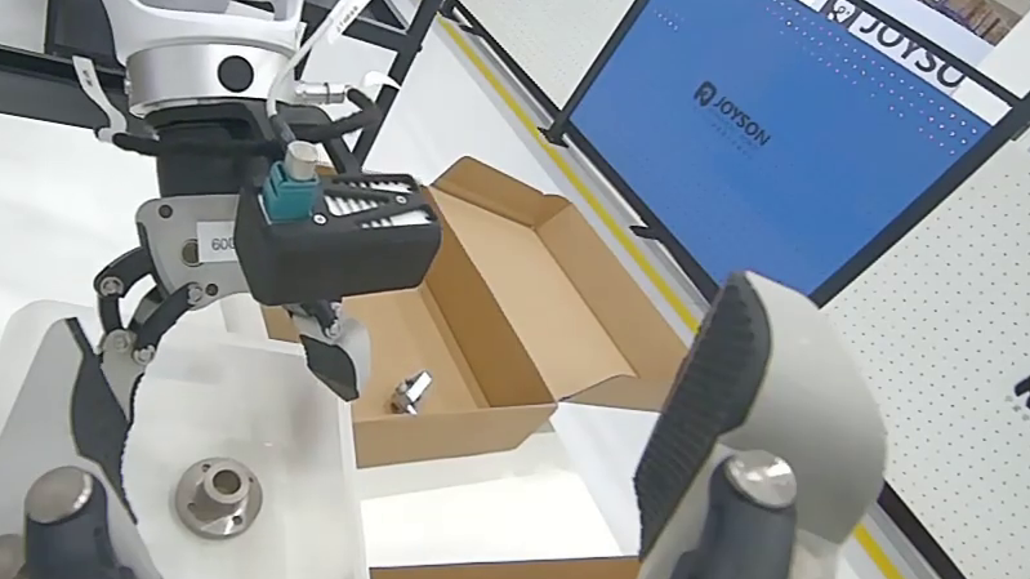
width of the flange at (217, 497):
0.053 m
